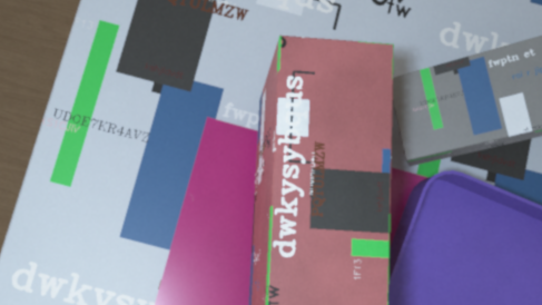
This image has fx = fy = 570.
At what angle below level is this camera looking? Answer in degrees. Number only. 76
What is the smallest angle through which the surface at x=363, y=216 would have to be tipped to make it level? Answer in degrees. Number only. 0
